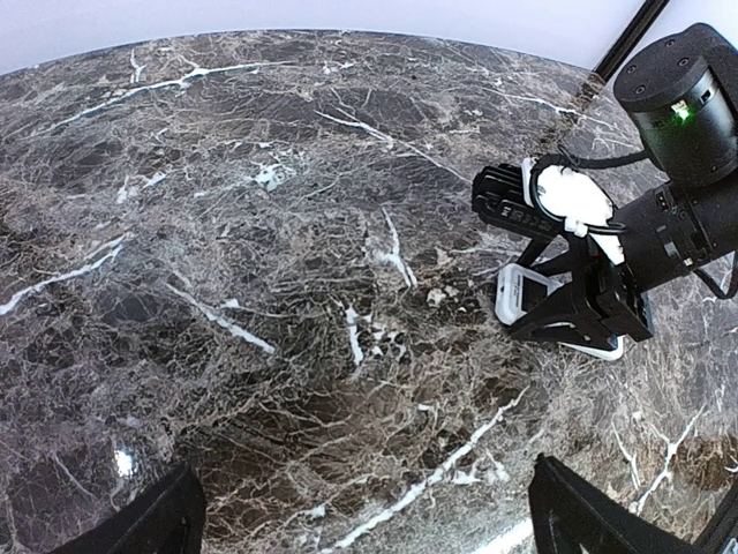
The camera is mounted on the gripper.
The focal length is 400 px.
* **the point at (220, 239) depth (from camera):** 26.6 centimeters.
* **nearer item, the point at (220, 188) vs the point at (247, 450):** The point at (247, 450).
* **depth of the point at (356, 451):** 22.3 centimeters.
